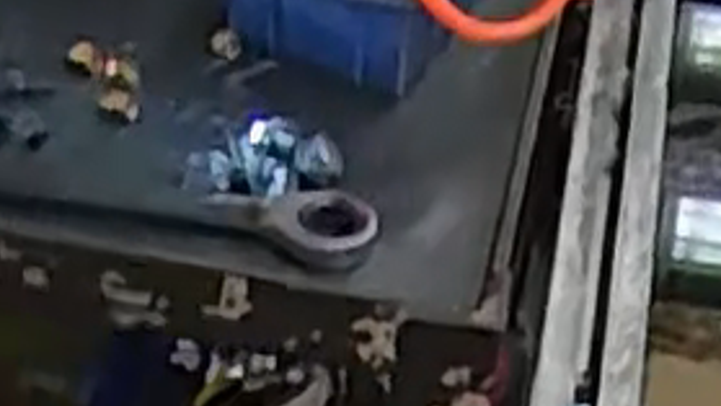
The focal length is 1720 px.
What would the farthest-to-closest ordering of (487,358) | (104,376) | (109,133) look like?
(104,376)
(109,133)
(487,358)

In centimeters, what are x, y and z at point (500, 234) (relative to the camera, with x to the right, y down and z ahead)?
(5.6, 1.2, 68.6)

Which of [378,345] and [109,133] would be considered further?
[109,133]

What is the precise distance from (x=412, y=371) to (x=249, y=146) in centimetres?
11.3

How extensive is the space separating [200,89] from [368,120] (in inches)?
3.32

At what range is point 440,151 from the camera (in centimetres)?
72.0

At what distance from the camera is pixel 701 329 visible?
1.263m

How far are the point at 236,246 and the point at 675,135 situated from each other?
0.854 m

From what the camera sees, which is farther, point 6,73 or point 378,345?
point 6,73

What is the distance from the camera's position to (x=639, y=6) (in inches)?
33.42

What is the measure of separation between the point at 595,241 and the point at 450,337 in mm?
106

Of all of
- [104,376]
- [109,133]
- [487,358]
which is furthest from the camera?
[104,376]

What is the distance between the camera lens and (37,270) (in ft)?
2.133

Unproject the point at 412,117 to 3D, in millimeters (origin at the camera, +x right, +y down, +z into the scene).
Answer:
(22, -36, 719)

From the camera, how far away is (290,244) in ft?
2.151

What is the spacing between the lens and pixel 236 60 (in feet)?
2.477

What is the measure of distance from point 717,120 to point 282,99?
0.821 metres

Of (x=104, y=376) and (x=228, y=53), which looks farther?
(x=104, y=376)

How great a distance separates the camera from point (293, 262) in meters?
0.650

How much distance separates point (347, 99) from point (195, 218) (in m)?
0.104

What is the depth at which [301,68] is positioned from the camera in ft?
2.466

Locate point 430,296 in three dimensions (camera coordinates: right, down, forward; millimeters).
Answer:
(26, 35, 649)

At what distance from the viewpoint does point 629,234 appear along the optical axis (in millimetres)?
689
